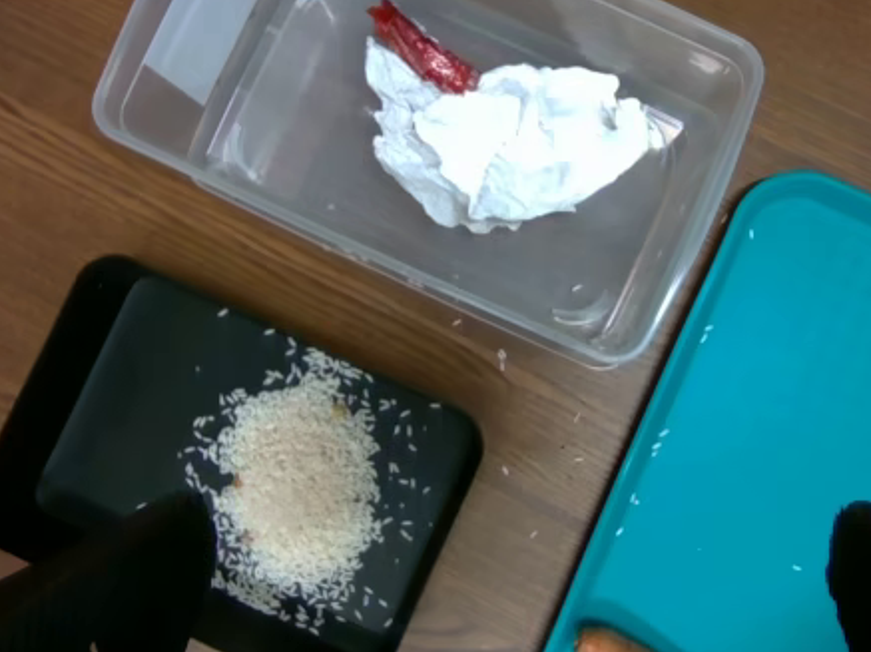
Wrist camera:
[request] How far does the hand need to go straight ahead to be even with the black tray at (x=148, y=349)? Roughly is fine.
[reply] 0.29 metres
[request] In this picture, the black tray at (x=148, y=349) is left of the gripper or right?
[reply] left
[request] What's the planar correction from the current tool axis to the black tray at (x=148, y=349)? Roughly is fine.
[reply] left 0.25 metres; down 0.14 metres
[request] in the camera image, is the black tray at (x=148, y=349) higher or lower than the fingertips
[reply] higher
